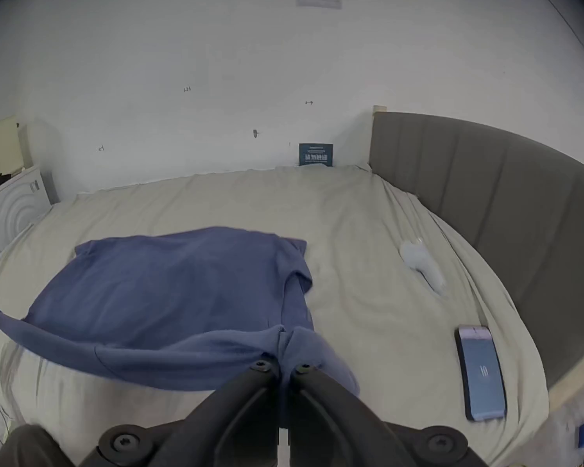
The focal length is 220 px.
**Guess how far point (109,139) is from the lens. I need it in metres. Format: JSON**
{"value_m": 0.968}

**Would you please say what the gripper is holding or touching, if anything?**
The bluish-purple garment

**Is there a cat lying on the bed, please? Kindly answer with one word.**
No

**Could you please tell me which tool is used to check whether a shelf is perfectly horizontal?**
A spirit level

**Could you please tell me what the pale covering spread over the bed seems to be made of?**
It seems to be made of soft woven fabric.

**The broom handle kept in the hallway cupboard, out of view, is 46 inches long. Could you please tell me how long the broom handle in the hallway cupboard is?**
46 inches

